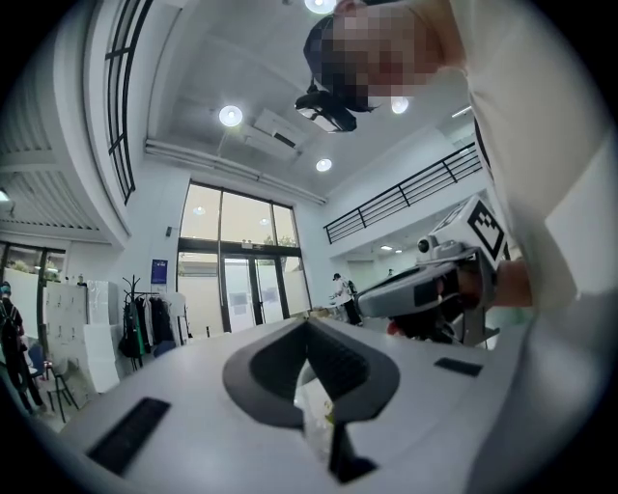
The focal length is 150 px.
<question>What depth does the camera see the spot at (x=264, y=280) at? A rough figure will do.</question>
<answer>12 ft</answer>
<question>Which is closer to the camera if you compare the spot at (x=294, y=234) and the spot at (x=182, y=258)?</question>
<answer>the spot at (x=182, y=258)</answer>
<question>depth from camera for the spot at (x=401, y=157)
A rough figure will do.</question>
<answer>12 ft</answer>
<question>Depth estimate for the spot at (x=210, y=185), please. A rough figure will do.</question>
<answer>11 ft</answer>
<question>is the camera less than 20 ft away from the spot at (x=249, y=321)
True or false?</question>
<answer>true</answer>
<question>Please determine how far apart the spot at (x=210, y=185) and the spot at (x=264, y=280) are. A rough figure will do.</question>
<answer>10 ft</answer>
